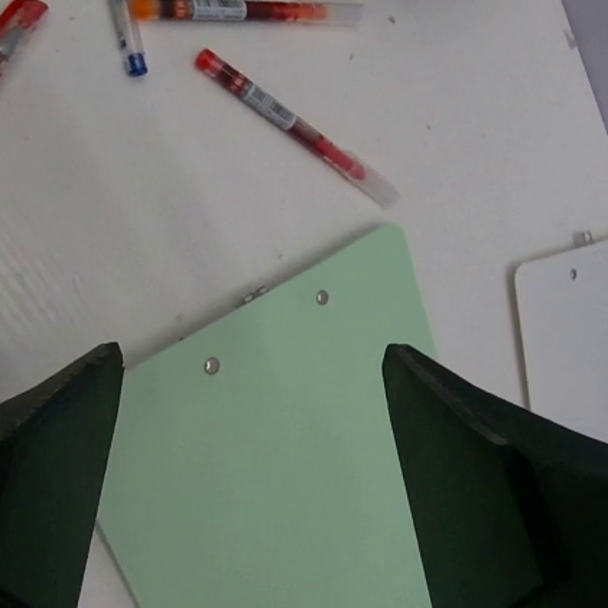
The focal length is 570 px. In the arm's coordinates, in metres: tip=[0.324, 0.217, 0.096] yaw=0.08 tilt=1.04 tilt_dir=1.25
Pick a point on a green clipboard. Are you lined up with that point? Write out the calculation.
Green clipboard: at (265, 484)
Spot straight below the gripper: (110, 343)
Error right in the picture ~ 0.079 m
Error up in the picture ~ -0.073 m
Picture right, in the arm's axes = (cos(yaw), sin(yaw)) = (cos(0.08), sin(0.08)) = (0.997, 0.080)
Picture up, in the arm's axes = (-sin(yaw), cos(yaw)) = (-0.080, 0.997)
Move = error right * picture right + error up * picture up = 0.079 * (0.997, 0.080) + (-0.073) * (-0.080, 0.997) = (0.085, -0.066) m
Goal = tip + move = (0.324, 0.217) + (0.085, -0.066) = (0.409, 0.151) m
Length of the move = sqrt(0.085**2 + (-0.066)**2) = 0.108 m
Lined up (within 0.02 m)? 0.108 >= 0.02, so no
